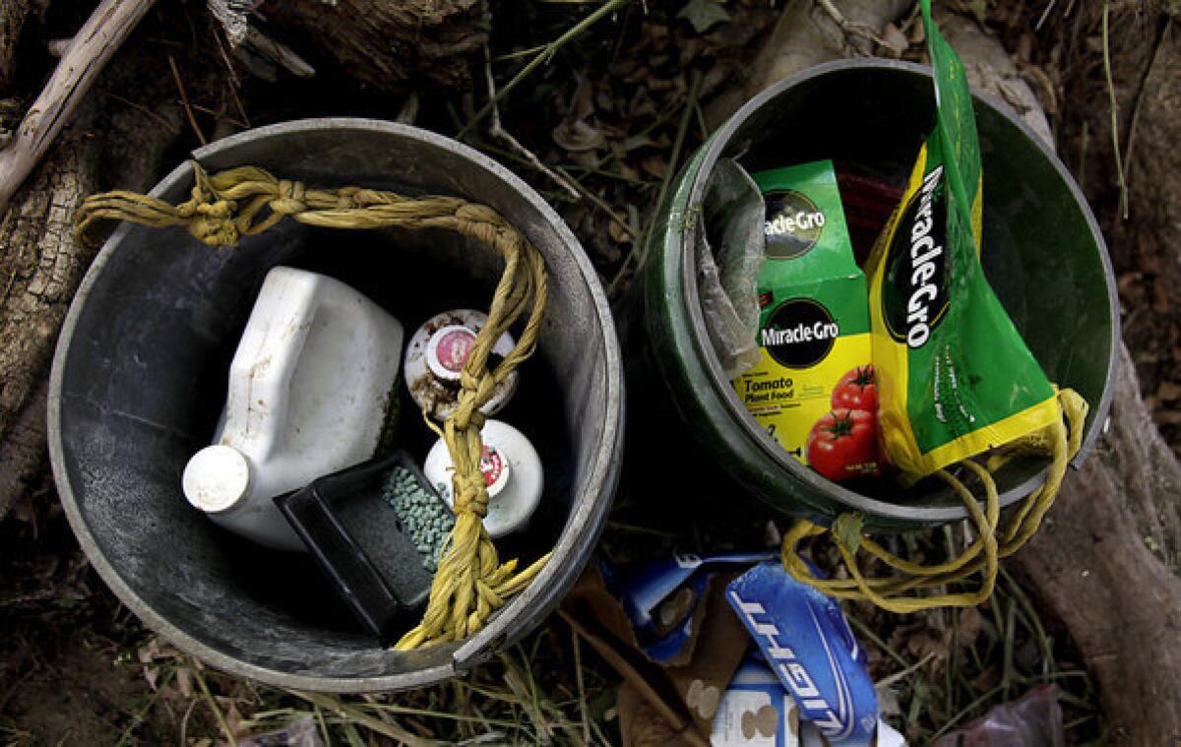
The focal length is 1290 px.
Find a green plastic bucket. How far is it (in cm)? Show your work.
Pixel: (1016, 266)
Endpoints: (644, 323), (1097, 230)
Span in the image = sqrt((1097 - 644)**2 + (323 - 230)**2) = 462 px
Real span ~ 29.1 cm
Distance = focal length * real span / span in the image = 1290 * 29.1 / 462 = 81.3 cm
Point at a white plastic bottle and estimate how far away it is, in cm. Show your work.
Pixel: (295, 402)
Endpoints: (231, 529), (352, 288)
Span in the image = sqrt((352 - 231)**2 + (529 - 288)**2) = 270 px
Real span ~ 16.6 cm
Distance = focal length * real span / span in the image = 1290 * 16.6 / 270 = 79.3 cm
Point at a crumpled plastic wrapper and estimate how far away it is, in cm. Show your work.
Pixel: (730, 265)
Endpoints: (727, 158), (732, 376)
Span in the image = sqrt((732 - 727)**2 + (376 - 158)**2) = 218 px
Real span ~ 13.4 cm
Distance = focal length * real span / span in the image = 1290 * 13.4 / 218 = 79.3 cm
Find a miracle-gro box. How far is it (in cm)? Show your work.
Pixel: (804, 305)
Endpoints: (797, 457), (811, 163)
Span in the image = sqrt((811 - 797)**2 + (457 - 163)**2) = 294 px
Real span ~ 18.5 cm
Distance = focal length * real span / span in the image = 1290 * 18.5 / 294 = 81.2 cm
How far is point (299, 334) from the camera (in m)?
0.781
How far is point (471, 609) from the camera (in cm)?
69.0
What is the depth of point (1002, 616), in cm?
104.8
